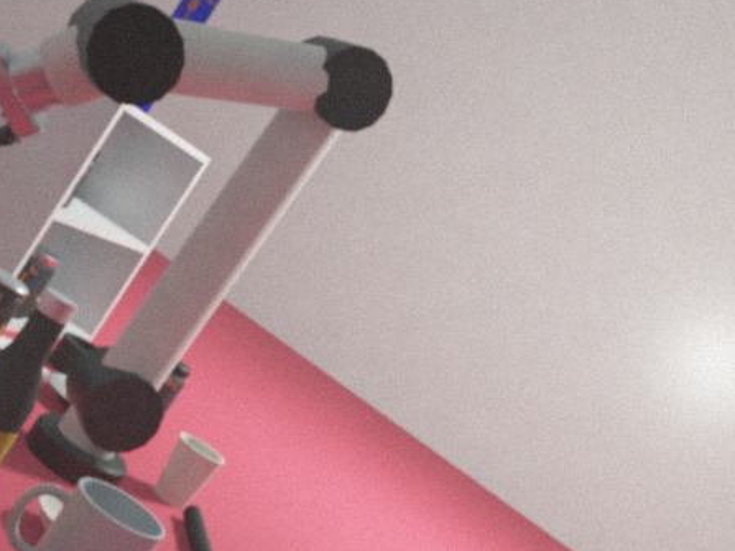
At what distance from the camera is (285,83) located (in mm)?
1245

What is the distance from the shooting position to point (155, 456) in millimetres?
1633

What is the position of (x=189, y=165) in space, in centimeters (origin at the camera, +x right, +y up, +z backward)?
(-31.7, 19.7, -206.8)

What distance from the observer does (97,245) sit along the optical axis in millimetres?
2082

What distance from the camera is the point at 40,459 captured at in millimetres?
1290

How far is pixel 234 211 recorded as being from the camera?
1314 millimetres

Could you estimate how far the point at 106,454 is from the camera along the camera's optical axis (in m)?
1.329

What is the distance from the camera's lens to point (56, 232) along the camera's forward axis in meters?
2.085

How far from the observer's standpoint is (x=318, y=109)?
1298mm

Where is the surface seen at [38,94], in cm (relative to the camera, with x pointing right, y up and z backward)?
(-32.0, 17.7, -111.9)

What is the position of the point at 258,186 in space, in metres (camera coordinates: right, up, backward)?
(-0.123, 0.100, -1.314)

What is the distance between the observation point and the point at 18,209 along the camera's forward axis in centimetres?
169.3
